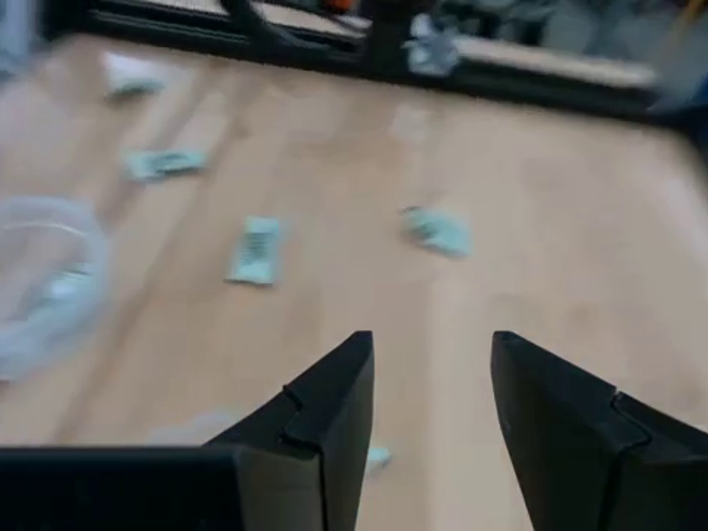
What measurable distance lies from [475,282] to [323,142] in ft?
0.688

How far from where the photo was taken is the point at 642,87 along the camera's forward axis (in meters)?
0.587

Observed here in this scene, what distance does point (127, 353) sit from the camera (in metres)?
0.288

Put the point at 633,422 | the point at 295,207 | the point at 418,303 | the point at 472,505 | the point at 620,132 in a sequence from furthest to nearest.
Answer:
the point at 620,132
the point at 295,207
the point at 418,303
the point at 472,505
the point at 633,422

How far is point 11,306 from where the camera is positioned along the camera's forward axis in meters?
0.299

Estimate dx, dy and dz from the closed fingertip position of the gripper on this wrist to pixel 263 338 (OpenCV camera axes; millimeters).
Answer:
(-74, 27, 196)

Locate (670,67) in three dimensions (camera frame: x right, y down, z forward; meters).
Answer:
(1.900, -1.194, 2.725)

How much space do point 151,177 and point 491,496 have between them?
1.129ft

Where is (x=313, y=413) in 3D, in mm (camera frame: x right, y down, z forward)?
(-6, 21, 67)

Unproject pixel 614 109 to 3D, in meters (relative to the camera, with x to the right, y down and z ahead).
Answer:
(0.311, -0.186, 0.547)

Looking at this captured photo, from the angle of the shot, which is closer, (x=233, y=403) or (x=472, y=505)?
(x=472, y=505)

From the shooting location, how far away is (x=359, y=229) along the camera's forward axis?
1.253 feet

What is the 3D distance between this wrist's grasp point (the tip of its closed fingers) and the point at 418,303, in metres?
0.229

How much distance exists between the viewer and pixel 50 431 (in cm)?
25.3

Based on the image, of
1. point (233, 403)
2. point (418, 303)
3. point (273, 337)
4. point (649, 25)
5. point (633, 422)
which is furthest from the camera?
point (649, 25)

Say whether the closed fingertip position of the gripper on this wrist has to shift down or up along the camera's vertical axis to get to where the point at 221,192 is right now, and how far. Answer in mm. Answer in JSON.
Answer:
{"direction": "up", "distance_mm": 79}

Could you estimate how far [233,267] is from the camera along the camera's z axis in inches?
13.37

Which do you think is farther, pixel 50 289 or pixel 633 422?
pixel 50 289

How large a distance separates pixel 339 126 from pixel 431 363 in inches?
11.13

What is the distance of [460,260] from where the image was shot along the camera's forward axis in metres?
0.369

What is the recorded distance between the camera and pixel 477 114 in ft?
1.754

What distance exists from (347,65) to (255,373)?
1.328 feet

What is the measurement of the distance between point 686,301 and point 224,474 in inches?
16.79

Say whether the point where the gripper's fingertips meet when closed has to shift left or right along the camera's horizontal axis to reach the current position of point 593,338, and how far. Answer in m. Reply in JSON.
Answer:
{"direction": "right", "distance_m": 0.153}

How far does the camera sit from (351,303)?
0.330 meters

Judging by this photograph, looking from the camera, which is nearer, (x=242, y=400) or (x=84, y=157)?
(x=242, y=400)

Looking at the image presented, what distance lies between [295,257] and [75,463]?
1.050 ft
